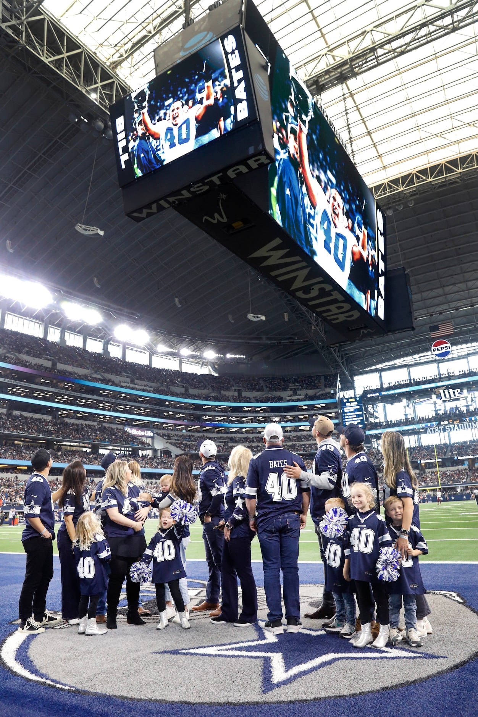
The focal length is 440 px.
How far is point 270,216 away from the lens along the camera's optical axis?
20.1 ft

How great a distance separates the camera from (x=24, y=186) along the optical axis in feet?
95.9

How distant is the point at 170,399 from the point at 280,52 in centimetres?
5502

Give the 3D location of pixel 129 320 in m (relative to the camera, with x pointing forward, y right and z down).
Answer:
(44.25, -11.04, -3.82)

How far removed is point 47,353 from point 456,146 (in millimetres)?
43483

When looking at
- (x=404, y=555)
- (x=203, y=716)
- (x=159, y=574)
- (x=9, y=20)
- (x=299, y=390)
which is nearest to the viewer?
(x=203, y=716)

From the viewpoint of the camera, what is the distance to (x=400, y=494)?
436cm

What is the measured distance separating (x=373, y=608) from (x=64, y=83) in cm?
2391

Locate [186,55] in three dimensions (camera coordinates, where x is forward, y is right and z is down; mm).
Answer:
(6594, -787, -4547)

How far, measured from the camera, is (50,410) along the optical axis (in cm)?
5212

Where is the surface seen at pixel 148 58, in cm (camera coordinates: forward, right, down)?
(2091, -431, -1425)

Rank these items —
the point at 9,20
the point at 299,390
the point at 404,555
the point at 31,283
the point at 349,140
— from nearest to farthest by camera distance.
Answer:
the point at 404,555 → the point at 9,20 → the point at 349,140 → the point at 31,283 → the point at 299,390

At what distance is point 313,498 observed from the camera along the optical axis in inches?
215

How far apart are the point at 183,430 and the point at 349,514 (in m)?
60.2

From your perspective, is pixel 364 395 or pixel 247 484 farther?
pixel 364 395

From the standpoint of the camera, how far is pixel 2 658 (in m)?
3.99

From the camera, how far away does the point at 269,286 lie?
1564 inches

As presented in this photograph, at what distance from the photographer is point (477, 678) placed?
306 cm

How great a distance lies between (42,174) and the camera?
2838cm

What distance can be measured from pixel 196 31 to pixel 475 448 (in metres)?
62.2

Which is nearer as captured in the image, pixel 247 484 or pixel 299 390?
pixel 247 484

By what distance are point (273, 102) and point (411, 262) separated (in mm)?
36356

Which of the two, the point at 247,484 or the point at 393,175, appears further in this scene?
the point at 393,175
